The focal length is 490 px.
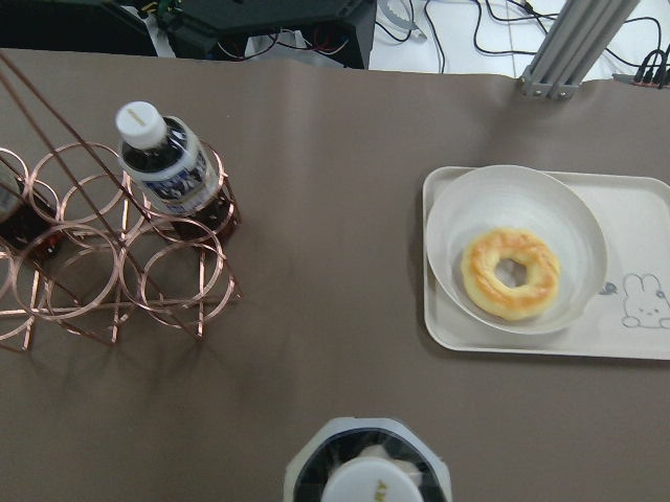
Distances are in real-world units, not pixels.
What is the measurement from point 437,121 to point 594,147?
7.39 inches

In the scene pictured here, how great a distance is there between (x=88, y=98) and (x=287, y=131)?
24.8 centimetres

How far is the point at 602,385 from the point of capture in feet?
1.559

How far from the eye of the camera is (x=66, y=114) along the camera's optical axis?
584 mm

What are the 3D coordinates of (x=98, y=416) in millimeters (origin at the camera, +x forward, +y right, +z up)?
(454, -221, -152)

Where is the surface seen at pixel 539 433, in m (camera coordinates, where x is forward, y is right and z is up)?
(0.456, 0.191, -0.169)

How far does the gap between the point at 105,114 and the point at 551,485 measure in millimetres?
621

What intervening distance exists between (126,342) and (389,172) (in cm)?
33.2

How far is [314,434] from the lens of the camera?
1.481ft

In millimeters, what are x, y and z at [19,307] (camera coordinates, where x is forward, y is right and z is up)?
(493, -321, -55)

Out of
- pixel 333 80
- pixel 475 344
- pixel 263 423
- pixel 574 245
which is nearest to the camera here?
pixel 263 423

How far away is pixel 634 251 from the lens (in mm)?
528

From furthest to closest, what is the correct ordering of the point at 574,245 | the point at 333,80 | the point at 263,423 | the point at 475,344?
the point at 333,80, the point at 574,245, the point at 475,344, the point at 263,423

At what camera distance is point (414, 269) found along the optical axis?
51.2 centimetres

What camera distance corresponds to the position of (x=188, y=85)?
1.972ft

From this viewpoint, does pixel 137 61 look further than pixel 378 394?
Yes

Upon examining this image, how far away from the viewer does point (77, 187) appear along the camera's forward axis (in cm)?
53.6

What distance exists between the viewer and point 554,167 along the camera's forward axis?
0.566m

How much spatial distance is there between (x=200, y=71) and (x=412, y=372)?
1.454 feet

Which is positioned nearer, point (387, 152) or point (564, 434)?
point (564, 434)

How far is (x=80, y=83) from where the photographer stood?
23.64 inches

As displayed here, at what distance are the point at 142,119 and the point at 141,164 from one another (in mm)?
36

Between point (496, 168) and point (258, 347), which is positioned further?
point (496, 168)
